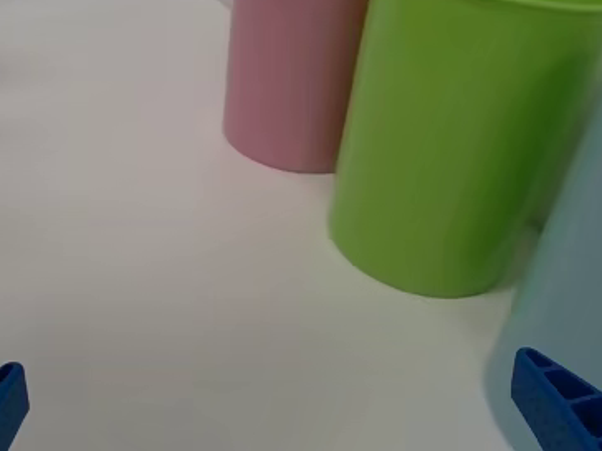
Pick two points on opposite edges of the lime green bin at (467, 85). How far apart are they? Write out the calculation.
Actual size: about 14.9 cm
Edge pixels: (351, 98), (571, 138)
Size in the image = sqrt((571 - 351)^2 + (138 - 98)^2) = 224 px
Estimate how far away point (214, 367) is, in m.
0.394
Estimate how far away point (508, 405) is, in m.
0.379
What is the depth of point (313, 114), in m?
0.561
